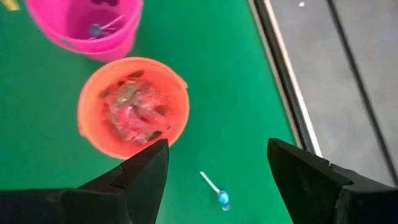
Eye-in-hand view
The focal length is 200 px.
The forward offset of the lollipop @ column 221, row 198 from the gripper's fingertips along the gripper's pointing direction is 219 mm.
